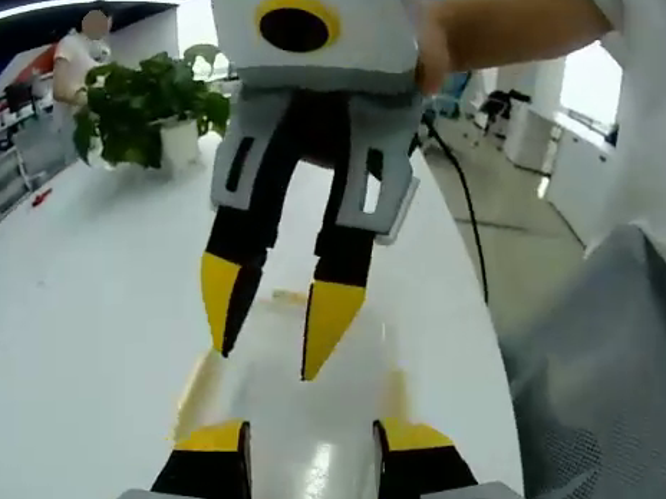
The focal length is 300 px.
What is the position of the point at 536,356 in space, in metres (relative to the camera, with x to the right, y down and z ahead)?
(0.194, 0.094, 0.227)

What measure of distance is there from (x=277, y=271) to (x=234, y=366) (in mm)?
126

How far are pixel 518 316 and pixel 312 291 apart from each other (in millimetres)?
1579

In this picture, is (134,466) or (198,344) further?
(198,344)

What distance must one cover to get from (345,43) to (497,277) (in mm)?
1757

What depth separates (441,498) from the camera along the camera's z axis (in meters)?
0.050

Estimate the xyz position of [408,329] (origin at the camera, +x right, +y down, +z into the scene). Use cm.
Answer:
(7.2, 7.3, 27.4)

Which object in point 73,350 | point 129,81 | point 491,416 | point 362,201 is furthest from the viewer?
point 129,81

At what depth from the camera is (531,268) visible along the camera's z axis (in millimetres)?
1632

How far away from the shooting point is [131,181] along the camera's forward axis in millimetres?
571

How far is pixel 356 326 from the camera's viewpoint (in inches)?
10.85

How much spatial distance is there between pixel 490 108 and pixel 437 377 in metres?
4.081

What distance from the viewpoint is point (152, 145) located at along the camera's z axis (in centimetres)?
49.5

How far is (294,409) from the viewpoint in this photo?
20.7 cm

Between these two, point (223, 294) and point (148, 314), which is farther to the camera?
point (148, 314)

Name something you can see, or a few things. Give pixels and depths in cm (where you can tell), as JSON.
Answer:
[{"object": "clear container", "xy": [299, 489]}, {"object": "white table", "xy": [62, 336], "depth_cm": 23.6}]

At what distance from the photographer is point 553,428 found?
6.93 inches

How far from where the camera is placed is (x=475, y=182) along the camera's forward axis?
8.468 feet
